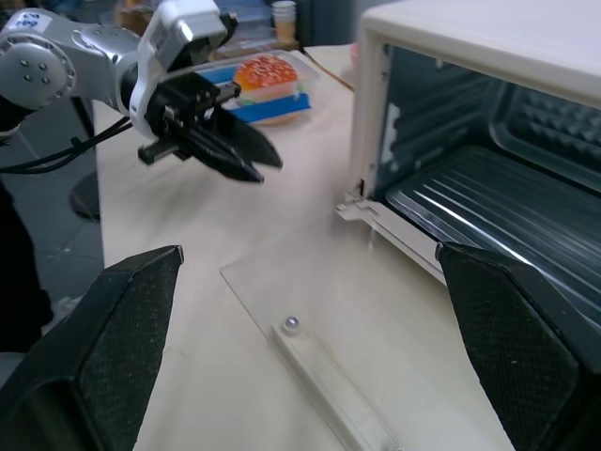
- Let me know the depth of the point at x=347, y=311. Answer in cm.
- 28.4 centimetres
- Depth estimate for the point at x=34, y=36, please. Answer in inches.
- 10.8 inches
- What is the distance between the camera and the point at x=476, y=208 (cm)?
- 32.4 centimetres
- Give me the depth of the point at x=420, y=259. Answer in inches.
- 11.5 inches
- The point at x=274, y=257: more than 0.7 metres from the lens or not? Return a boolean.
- False
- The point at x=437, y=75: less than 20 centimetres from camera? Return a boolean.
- False
